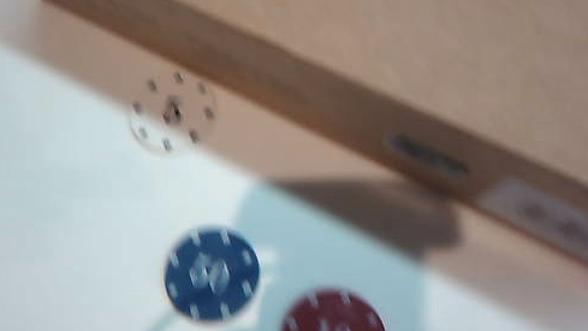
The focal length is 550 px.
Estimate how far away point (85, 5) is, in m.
0.241
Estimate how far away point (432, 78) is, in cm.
16.3
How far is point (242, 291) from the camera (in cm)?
21.7
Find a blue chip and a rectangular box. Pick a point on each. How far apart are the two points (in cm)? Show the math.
Blue chip: at (212, 270), depth ≈ 22.1 cm
Rectangular box: at (439, 48), depth ≈ 16.5 cm
Gap in the image plane ≈ 10.6 cm
Depth gap = 22.1 - 16.5 = 5.6 cm
Total distance = √(gap in the image plane² + depth gap²) = √(10.6² + 5.6²) = 12.0 cm
